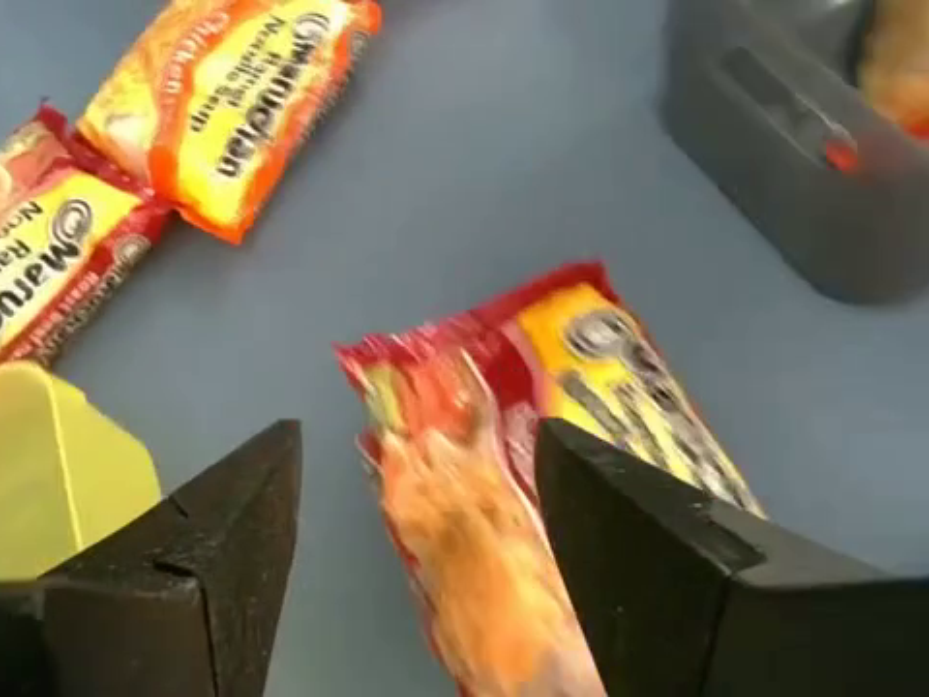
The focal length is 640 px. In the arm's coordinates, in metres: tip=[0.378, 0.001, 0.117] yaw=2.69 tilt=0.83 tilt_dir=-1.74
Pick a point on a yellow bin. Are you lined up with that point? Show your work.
Yellow bin: pixel (4, 475)
Going straight down, the gripper lands at: (490, 517)
Offset right in the picture ≈ -0.192 m
Offset up in the picture ≈ 0.028 m
Picture right, in the arm's axes = (cos(yaw), sin(yaw)) = (cos(2.69), sin(2.69)) = (-0.900, 0.436)
Picture up, in the arm's axes = (-sin(yaw), cos(yaw)) = (-0.436, -0.900)
Move = offset right × picture right + offset up × picture up = -0.192 × (-0.900, 0.436) + 0.028 × (-0.436, -0.900) = (0.161, -0.109) m
Goal = tip + move = (0.378, 0.001) + (0.161, -0.109) = (0.539, -0.108) m
Distance to move = √(0.161² + (-0.109)²) = 0.194 m
Lined up (within 0.02 m)? 0.194 ≥ 0.02, so no
